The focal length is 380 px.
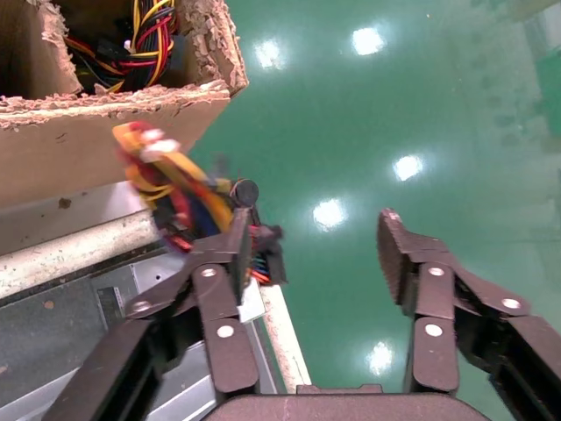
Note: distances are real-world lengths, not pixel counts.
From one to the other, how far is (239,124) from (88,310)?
1.062 metres

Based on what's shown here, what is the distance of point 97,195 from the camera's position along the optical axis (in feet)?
1.445

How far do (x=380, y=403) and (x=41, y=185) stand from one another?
11.21 inches

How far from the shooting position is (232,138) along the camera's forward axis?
1.310 meters

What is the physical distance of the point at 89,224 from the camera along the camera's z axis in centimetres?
43.4

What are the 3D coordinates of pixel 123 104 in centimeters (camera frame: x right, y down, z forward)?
(-9.0, -6.1, 22.1)

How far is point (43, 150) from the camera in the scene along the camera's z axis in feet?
0.729

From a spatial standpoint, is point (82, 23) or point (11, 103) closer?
point (11, 103)

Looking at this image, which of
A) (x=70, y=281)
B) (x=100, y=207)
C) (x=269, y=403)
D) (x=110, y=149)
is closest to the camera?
(x=269, y=403)

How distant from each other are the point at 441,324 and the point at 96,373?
7.7cm

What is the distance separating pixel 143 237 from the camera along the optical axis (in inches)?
12.45

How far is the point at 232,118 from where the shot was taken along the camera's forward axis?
1.320 metres

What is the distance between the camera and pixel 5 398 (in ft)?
0.997

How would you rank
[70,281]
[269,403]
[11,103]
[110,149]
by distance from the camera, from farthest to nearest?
[70,281]
[110,149]
[11,103]
[269,403]

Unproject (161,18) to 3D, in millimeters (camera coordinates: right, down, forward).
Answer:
(-73, -118, 237)

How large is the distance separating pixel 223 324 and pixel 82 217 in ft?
1.300

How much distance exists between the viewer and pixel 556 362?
0.079 m

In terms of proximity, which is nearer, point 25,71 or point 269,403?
point 269,403

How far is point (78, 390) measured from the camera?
7.7cm

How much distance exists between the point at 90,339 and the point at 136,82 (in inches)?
9.02

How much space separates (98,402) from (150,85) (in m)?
0.233

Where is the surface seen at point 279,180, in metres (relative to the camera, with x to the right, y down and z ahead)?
(-0.004, -0.110, 1.400)

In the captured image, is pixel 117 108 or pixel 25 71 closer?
pixel 117 108
